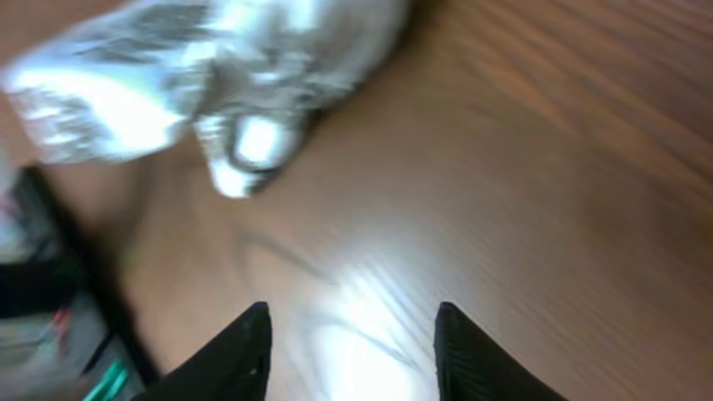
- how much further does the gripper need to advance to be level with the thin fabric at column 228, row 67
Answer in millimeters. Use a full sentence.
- The fingertips would draw even with the thin fabric at column 228, row 67 after a forward move of 155 mm.
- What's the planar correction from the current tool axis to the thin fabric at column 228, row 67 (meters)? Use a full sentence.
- Aligning the claw with the thin fabric at column 228, row 67 in the tool frame takes 0.075 m left and 0.054 m up.
